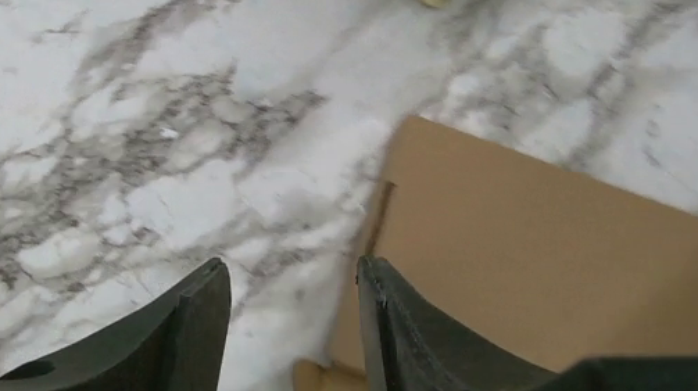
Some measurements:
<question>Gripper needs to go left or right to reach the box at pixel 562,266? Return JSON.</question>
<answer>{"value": "right"}</answer>
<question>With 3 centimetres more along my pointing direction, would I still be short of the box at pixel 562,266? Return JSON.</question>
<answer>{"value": true}</answer>
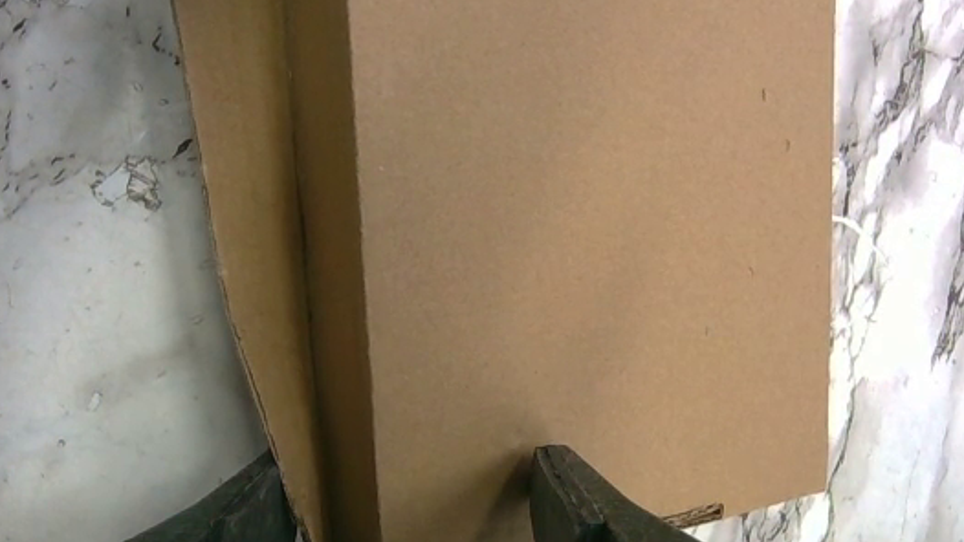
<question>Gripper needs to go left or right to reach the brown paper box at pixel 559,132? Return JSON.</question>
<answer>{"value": "right"}</answer>
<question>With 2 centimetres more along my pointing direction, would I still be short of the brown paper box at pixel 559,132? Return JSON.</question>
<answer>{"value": true}</answer>
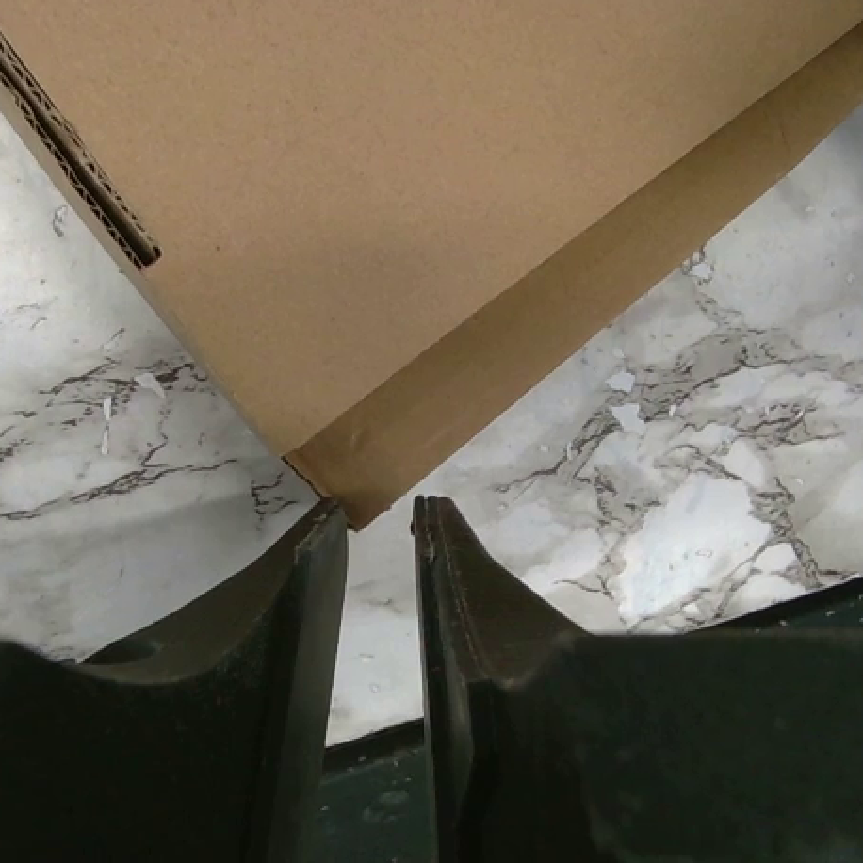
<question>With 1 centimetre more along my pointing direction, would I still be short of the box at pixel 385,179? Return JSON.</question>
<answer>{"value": true}</answer>
